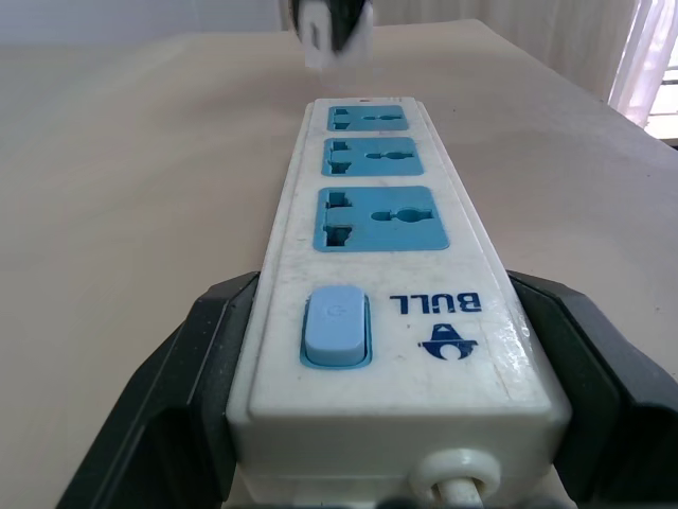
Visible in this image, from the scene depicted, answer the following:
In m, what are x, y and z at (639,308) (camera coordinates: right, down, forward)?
(0.094, 0.016, 0.130)

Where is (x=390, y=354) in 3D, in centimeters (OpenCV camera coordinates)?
(0.9, 1.7, 7.3)

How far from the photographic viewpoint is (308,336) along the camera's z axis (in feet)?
0.23

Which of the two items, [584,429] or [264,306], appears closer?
[584,429]

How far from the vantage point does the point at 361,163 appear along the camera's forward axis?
14.3cm

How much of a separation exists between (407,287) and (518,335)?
0.075 ft

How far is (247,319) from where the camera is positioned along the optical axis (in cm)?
8.3

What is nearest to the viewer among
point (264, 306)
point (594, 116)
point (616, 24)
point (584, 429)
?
point (584, 429)

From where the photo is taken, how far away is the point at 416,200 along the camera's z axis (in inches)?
4.66

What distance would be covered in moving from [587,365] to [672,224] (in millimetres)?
144

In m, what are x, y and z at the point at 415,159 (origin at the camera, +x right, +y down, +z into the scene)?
(0.026, -0.033, 0.144)

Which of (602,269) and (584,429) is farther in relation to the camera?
(602,269)

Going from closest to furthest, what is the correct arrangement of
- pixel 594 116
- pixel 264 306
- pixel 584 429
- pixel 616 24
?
pixel 584 429, pixel 264 306, pixel 594 116, pixel 616 24

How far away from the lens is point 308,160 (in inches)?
5.92

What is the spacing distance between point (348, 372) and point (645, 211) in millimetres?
170

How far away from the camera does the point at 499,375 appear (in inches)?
2.67

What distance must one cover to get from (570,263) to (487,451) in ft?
0.35

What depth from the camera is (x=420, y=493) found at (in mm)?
71

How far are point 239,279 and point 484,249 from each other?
0.185ft

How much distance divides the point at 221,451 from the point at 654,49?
5.219 ft

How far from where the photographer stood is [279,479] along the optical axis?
0.238ft

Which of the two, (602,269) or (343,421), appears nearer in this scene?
(343,421)

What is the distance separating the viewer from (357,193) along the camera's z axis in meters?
0.12
